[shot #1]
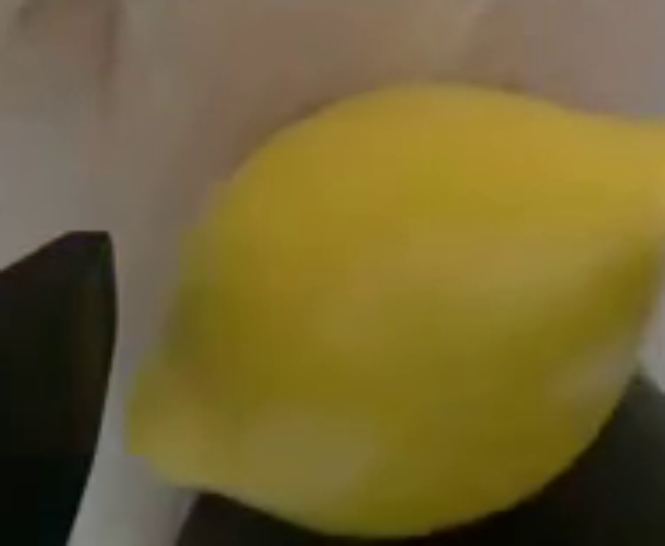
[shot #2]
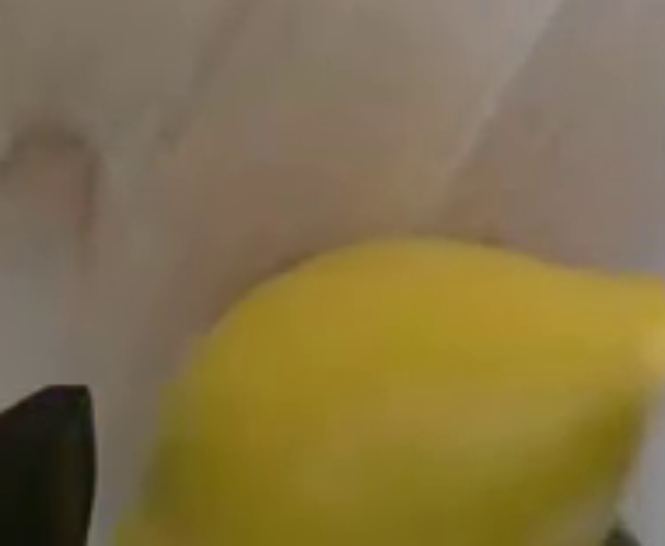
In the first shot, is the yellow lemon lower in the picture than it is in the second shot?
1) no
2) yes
1)
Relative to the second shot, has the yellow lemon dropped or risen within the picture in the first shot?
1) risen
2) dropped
1)
